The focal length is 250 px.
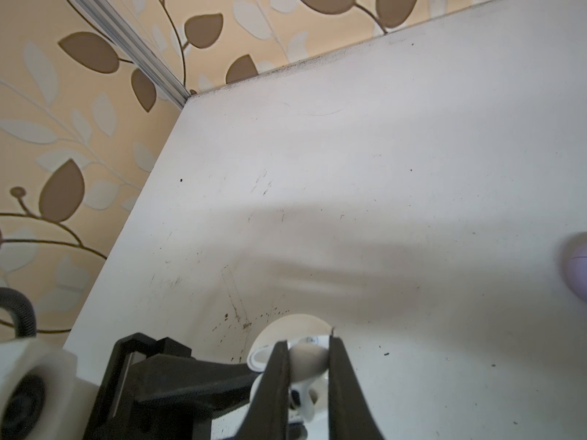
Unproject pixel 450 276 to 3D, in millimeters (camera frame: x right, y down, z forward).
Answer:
(140, 47, 214)

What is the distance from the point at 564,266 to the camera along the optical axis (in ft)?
0.596

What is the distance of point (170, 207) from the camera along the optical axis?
1.496 feet

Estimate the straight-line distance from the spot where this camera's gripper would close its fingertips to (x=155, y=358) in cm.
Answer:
9.6

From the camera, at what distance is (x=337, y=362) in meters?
0.079

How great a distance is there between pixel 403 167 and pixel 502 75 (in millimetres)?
153

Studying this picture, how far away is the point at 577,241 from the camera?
0.603 ft

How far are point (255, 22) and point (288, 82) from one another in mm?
125

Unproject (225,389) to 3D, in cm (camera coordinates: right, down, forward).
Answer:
(-3.6, 8.4, 13.6)

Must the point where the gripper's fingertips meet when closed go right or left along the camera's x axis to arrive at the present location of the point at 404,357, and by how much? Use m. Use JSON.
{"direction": "right", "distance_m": 0.089}

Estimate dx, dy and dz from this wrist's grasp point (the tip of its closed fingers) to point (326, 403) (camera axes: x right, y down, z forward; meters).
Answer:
(0.012, 0.036, 0.027)

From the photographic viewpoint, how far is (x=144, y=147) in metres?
0.597

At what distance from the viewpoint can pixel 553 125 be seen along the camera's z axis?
0.225m

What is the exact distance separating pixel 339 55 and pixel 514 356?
451mm

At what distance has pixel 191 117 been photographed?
0.571 meters

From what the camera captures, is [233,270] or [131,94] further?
[131,94]

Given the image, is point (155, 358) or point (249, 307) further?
point (249, 307)

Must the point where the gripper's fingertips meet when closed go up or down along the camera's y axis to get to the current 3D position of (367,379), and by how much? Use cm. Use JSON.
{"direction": "down", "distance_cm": 8.0}

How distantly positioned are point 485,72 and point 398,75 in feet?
0.346

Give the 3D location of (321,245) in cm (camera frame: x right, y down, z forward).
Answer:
(3.3, 2.7, 28.5)

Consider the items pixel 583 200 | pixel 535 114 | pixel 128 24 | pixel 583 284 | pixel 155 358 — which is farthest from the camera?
pixel 128 24

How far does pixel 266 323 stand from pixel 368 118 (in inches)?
10.96

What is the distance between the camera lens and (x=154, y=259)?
413 mm

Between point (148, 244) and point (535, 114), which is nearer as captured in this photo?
point (535, 114)

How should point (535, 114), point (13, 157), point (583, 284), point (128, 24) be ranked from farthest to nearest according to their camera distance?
point (128, 24) → point (13, 157) → point (535, 114) → point (583, 284)

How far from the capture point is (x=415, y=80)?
0.324 meters
